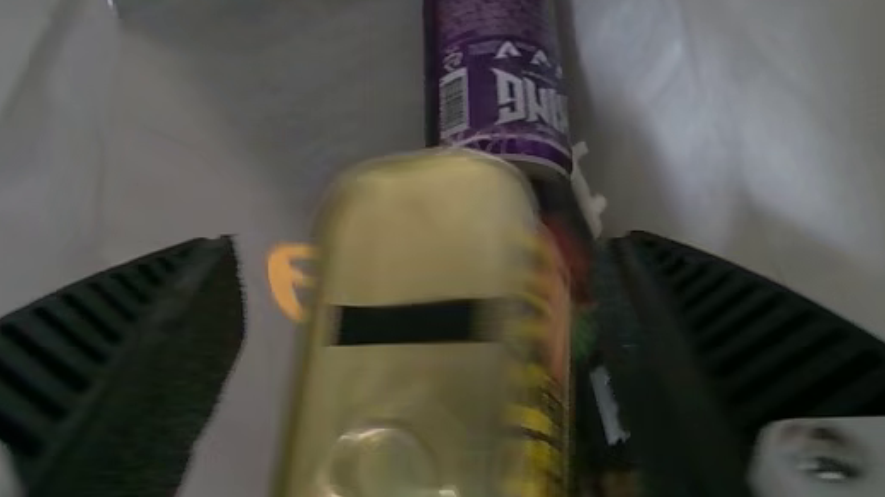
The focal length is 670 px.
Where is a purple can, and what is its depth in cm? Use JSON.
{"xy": [498, 99], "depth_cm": 23.4}
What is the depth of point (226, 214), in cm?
29.9
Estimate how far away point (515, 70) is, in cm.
24.0
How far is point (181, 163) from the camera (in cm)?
31.5
